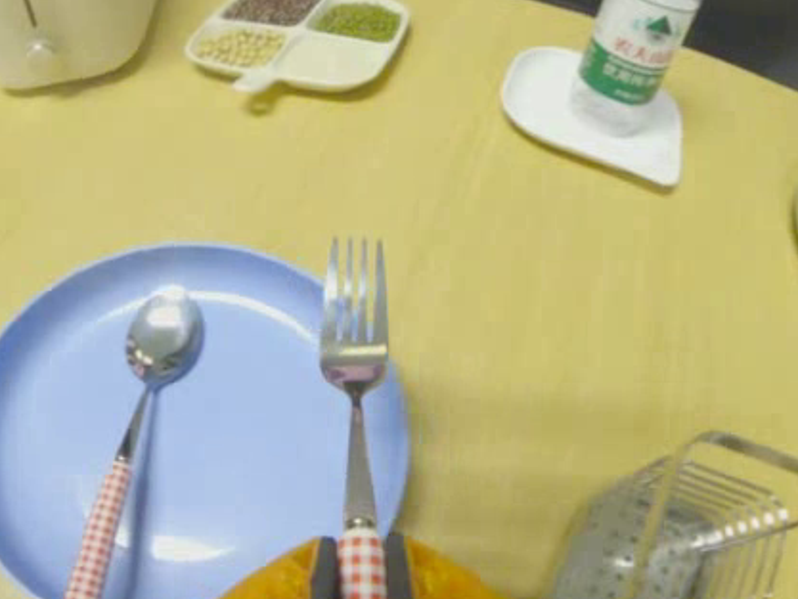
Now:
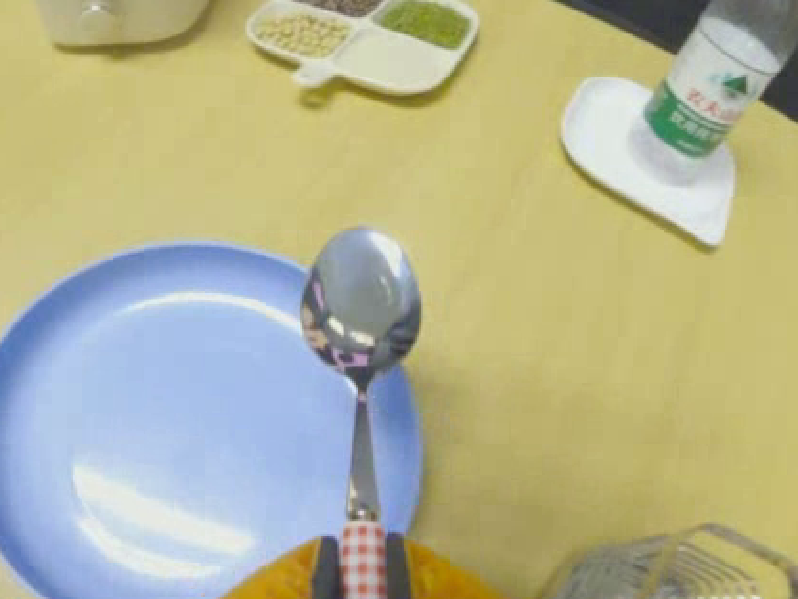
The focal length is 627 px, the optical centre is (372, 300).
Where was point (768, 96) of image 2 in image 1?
[695, 38]
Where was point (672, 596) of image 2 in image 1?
[698, 531]
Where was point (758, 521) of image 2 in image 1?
[771, 440]
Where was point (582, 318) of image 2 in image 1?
[551, 272]
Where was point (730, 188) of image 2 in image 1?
[677, 132]
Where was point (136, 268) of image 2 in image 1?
[106, 276]
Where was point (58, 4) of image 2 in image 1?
[2, 49]
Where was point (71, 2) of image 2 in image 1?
[14, 45]
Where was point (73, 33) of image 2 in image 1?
[20, 75]
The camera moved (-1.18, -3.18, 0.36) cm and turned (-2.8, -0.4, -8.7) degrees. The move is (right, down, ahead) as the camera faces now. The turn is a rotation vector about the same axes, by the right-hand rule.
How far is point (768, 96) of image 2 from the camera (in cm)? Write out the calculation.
Match in image 1: (695, 38)
Lens distortion: too large to triangulate
Depth by eye: about 52.8 cm
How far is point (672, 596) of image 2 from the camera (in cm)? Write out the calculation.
Match in image 1: (698, 531)
Lens distortion: too large to triangulate
Depth by eye: about 26.1 cm
